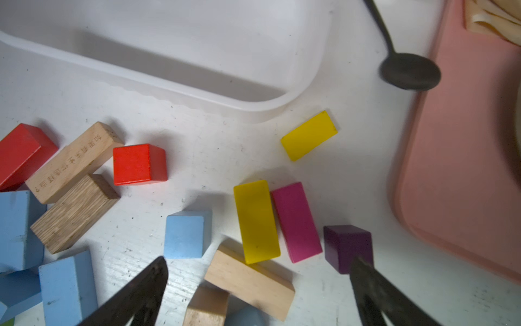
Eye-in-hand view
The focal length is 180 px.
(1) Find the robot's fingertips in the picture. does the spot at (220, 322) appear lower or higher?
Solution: The spot at (220, 322) is lower in the picture.
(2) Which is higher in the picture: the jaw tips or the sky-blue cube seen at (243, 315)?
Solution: The jaw tips are higher in the picture.
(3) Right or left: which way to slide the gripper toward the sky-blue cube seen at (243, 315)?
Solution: That's left.
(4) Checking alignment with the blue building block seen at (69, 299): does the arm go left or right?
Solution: Confirmed: left.
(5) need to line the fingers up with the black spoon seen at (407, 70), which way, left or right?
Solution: Right.
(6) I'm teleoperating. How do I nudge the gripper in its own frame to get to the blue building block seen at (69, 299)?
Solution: Move the gripper 152 millimetres left, 69 millimetres down and 21 millimetres forward.
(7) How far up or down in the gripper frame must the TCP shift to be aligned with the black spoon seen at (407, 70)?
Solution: A correction of 82 millimetres up.
